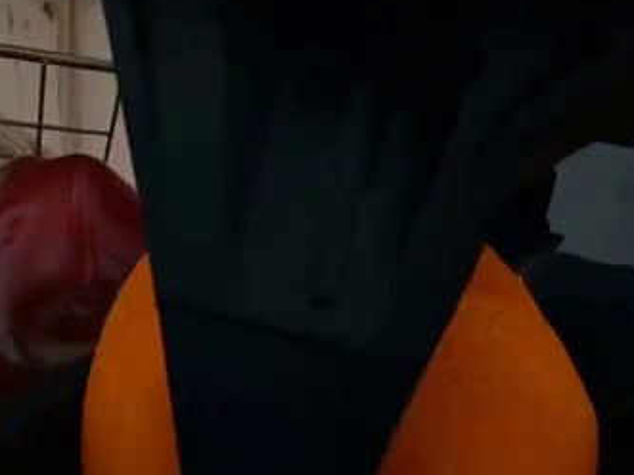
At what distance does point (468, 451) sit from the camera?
0.08 metres

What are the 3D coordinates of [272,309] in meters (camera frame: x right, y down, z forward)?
(-0.005, 0.007, 0.062)

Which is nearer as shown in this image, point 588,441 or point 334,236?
point 334,236

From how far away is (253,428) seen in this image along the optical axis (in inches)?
2.51

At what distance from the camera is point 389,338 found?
0.06 meters

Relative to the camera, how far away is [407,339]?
2.41 inches

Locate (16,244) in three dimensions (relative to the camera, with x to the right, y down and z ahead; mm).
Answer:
(-96, 2, 191)

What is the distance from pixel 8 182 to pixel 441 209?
0.618ft

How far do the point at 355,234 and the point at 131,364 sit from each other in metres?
0.04

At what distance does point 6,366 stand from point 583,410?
0.17m

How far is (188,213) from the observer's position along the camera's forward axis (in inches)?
2.47

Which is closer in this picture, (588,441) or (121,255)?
(588,441)

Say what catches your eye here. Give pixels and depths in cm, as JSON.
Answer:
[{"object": "dark apple", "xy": [35, 272], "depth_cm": 18.8}]

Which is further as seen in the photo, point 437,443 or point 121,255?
point 121,255

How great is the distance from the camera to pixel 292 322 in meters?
0.06

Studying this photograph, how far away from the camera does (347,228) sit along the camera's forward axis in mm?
61

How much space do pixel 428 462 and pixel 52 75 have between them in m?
0.38

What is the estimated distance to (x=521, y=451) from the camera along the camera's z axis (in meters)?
0.08
